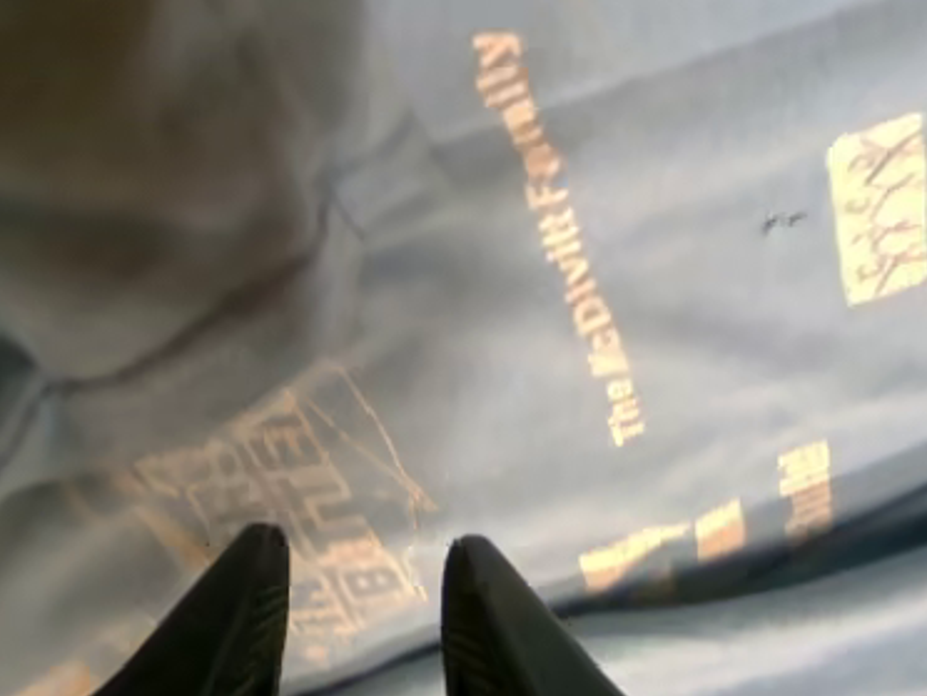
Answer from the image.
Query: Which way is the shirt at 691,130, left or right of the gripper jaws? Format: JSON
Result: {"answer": "right"}
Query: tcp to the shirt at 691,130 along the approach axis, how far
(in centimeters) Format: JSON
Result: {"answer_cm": 6.7}
